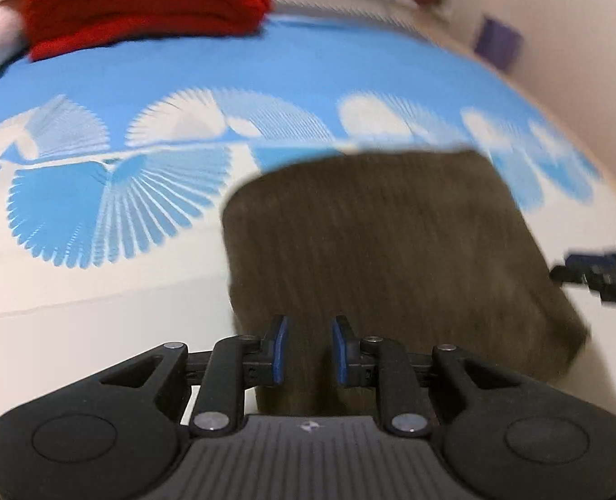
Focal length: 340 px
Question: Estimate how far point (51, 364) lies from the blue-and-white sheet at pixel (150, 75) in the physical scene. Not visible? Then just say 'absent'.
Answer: Approximately 46.8 centimeters.

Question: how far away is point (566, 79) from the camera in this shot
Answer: Approximately 97.2 centimeters.

